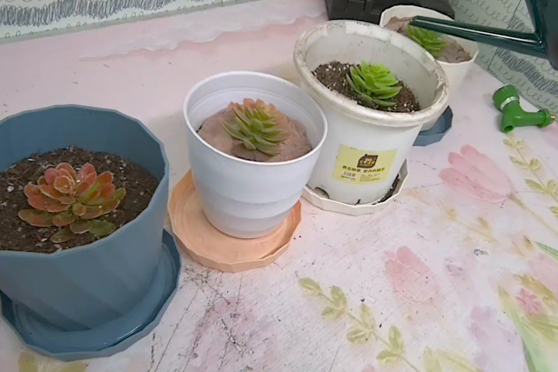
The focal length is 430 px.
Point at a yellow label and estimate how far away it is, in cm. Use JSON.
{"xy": [361, 166], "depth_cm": 45.8}
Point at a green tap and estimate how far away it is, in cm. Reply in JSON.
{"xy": [514, 115], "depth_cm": 69.4}
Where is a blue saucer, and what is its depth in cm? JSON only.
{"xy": [64, 344], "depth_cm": 33.4}
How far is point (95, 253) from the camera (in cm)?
27.3
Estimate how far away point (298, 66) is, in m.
0.418
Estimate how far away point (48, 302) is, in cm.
29.6
